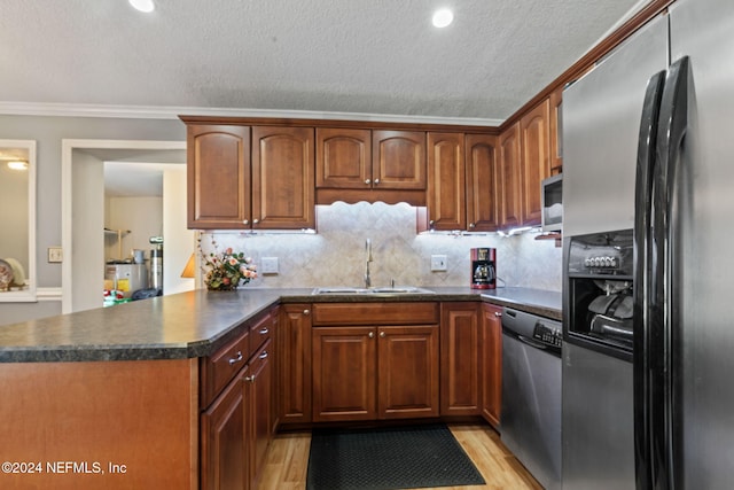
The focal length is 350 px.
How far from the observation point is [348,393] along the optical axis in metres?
2.25

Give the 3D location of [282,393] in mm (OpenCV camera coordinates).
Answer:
(-537, 942, 2211)

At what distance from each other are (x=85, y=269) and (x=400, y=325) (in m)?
2.73

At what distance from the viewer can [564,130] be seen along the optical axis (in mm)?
1158

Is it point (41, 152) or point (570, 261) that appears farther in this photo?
point (41, 152)

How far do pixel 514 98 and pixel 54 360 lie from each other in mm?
2926

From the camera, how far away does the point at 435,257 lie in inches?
117

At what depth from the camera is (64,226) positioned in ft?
9.07

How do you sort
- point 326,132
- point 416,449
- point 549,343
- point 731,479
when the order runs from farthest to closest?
point 326,132 → point 416,449 → point 549,343 → point 731,479

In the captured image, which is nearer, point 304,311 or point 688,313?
point 688,313

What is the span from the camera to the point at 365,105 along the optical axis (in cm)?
271

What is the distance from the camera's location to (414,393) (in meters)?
2.29

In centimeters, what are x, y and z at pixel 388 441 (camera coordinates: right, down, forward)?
(13, 124, 220)

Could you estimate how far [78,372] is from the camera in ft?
2.81

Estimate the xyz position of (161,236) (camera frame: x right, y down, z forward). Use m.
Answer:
(-4.23, -0.17, 7.14)

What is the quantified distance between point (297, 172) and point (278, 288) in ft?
3.11

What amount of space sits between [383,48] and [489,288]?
1.81 m

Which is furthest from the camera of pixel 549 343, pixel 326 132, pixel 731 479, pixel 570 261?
pixel 326 132

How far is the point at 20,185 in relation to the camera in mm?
3568

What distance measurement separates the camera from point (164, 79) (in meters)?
2.34

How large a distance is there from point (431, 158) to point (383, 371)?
1573 mm

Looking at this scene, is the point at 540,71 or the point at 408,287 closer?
the point at 540,71

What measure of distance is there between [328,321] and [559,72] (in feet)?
7.25
